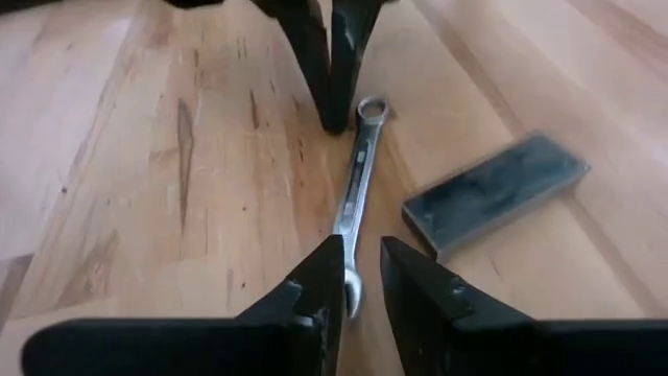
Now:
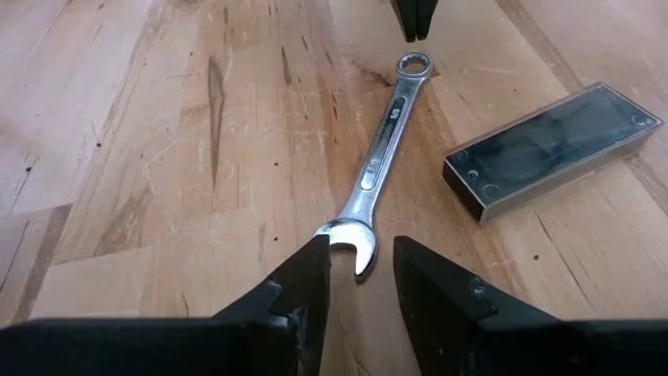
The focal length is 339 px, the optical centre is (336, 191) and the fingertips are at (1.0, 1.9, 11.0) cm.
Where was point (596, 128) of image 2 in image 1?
[537, 173]
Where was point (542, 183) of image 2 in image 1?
[490, 225]
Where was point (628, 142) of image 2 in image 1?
[565, 185]
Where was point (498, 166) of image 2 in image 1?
[450, 210]
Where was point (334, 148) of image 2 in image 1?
[300, 192]
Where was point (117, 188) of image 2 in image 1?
[82, 235]
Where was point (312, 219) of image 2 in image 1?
[279, 265]
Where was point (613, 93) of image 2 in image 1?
[549, 140]
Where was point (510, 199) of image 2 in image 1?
[461, 242]
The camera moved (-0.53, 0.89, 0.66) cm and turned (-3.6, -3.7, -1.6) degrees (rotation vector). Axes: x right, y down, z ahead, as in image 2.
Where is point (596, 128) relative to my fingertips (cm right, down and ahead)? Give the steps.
Match in image 1: (537, 173)
Lens distortion: small
Without the rotation = (537, 173) rotated by (3.6, 3.7, 1.6) degrees = (570, 157)
Shift in y = 157 - 128 = 29 px
Pixels from centre = 157 - 191 = -34 px
Depth = (focal length * move down - pixels from centre * move ahead) / shift = (339 * 0.89 - (-34) * 0.66) / 29 = (301.71 - (-22.44)) / 29 = 324.15 / 29 = 11.2 cm
Right of the camera = (x - centre x) * depth / focal length = (596 - 336) * 11.2 / 339 = 8.6 cm
Down from the camera = (y - centre y) * depth / focal length = (128 - 191) * 11.2 / 339 = -2.1 cm
From the fingertips = (right, down, depth) - fingertips = (8.6, -2.1, 11.2) - (1.0, 1.9, 11.0) = (7.6, -4.0, 0.2) cm
Would closing now pinch that exact spot? no
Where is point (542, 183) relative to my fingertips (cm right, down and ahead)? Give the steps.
Match in image 1: (490, 225)
Lens distortion: small
Without the rotation = (490, 225) rotated by (3.6, 3.7, 1.6) degrees = (516, 209)
Shift in x = 516 - 542 = -26 px
Pixels from centre = 516 - 336 = 180 px
Depth = (focal length * move right - pixels from centre * move ahead) / shift = (339 * (-0.53) - 180 * 0.66) / (-26) = (-179.67 - 118.8) / (-26) = -298.47 / (-26) = 11.5 cm
Right of the camera = (x - centre x) * depth / focal length = (542 - 336) * 11.5 / 339 = 7.0 cm
Down from the camera = (y - centre y) * depth / focal length = (183 - 191) * 11.5 / 339 = -0.3 cm
From the fingertips = (right, down, depth) - fingertips = (7.0, -0.3, 11.5) - (1.0, 1.9, 11.0) = (6.0, -2.2, 0.5) cm
Would closing now pinch that exact spot? no
